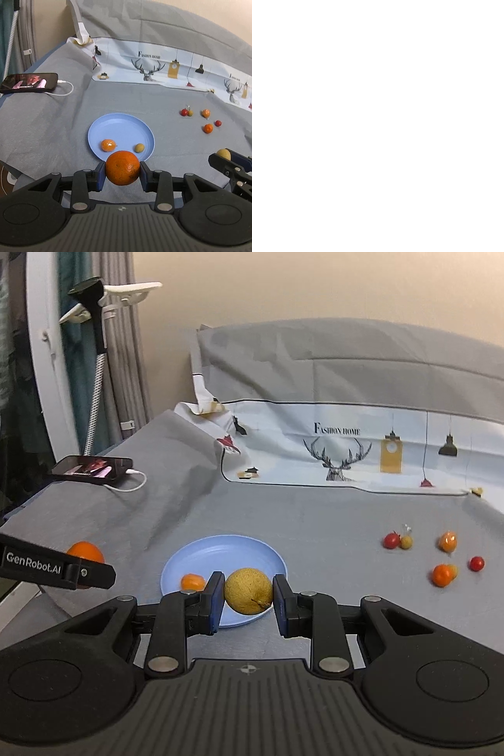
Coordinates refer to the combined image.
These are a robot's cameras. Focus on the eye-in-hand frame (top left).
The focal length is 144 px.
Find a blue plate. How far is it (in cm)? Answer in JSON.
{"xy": [119, 124], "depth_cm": 47.5}
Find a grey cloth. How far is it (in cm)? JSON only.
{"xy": [166, 97], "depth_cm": 64.3}
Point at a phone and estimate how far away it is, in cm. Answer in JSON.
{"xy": [28, 83], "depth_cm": 29.4}
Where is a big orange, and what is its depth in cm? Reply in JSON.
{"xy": [122, 168], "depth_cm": 12.7}
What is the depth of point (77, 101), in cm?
44.1
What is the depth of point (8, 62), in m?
0.490
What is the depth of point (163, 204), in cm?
6.1
